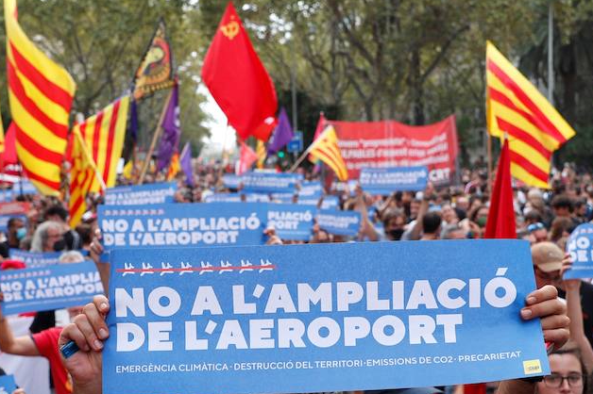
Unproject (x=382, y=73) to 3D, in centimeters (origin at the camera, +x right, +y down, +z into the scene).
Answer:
(249, -352, 2837)

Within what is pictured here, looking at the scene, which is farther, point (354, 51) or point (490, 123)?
point (354, 51)

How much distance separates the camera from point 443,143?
15.4 m

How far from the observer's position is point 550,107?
8703mm

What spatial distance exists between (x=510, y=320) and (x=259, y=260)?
561mm

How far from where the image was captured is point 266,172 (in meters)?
15.3

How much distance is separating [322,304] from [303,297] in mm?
45

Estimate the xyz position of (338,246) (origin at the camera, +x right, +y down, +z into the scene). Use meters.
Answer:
(0.09, 0.11, 2.08)

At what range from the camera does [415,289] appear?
6.93ft

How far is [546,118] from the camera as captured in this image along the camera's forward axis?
8.48 m

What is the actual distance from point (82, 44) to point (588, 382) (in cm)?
3788

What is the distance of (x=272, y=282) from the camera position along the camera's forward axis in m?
2.12

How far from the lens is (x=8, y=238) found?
14217mm

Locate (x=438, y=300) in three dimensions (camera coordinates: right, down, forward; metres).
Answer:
(0.31, 0.22, 2.10)

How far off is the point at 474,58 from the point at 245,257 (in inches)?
1144

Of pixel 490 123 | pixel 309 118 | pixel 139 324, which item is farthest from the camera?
pixel 309 118

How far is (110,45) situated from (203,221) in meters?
31.8

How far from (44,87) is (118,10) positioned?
2573cm

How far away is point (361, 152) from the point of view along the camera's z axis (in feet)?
49.1

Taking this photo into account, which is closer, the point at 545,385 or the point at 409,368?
the point at 409,368

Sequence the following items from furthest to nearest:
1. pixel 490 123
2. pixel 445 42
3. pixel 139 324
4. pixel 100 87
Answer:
pixel 100 87, pixel 445 42, pixel 490 123, pixel 139 324

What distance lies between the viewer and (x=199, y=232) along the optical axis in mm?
7748

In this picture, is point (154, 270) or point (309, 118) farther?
point (309, 118)
